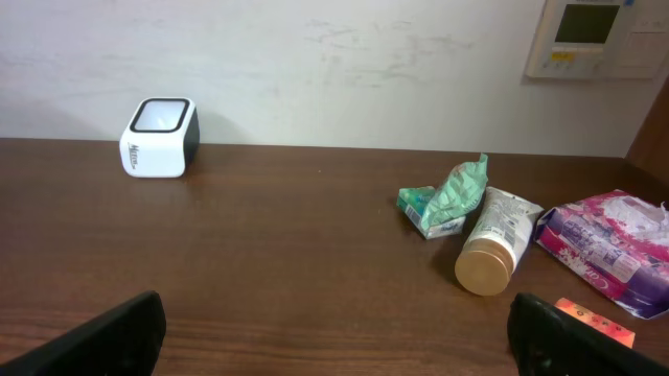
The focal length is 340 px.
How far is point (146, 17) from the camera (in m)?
0.53
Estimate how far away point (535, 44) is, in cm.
53.5
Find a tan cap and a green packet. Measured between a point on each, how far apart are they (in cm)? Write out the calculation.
Tan cap: at (482, 271), depth ≈ 31.4 cm
Green packet: at (435, 208), depth ≈ 37.6 cm
Difference across the image ≈ 6.0 cm
Depth difference = 37.6 - 31.4 = 6.2 cm
Total distance = √(difference across the image² + depth difference²) = √(6.0² + 6.2²) = 8.6 cm
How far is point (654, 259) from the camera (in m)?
0.30
